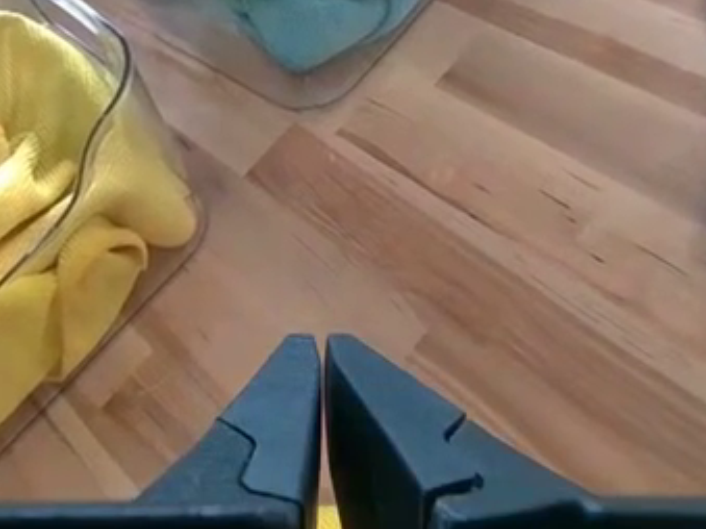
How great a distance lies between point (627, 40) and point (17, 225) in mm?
274

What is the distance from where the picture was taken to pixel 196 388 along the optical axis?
0.284 m

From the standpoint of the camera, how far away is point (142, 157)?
262mm

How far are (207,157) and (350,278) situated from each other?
0.340ft

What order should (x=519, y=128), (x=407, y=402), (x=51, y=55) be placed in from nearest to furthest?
(x=407, y=402) → (x=51, y=55) → (x=519, y=128)

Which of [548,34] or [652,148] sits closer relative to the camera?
[652,148]

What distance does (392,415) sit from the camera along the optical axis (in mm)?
78

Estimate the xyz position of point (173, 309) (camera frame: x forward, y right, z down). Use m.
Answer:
(0.302, -0.082, 0.021)

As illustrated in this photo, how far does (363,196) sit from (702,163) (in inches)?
5.35

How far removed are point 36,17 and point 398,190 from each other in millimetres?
178

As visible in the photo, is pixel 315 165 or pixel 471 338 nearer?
pixel 471 338

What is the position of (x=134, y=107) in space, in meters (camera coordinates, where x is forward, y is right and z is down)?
(0.234, -0.079, -0.057)

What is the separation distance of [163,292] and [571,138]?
193mm

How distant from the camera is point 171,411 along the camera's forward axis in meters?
0.281

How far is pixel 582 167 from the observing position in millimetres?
296

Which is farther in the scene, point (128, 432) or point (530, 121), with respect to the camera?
point (530, 121)

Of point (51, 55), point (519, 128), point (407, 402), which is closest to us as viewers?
point (407, 402)

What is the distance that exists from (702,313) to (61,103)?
26.5 centimetres

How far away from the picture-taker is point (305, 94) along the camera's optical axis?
1.118ft

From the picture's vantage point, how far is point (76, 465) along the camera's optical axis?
279 mm

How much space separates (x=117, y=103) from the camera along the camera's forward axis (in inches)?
8.50

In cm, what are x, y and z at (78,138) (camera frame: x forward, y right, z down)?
(27.5, -11.8, -5.4)

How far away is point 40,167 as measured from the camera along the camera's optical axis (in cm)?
27.1
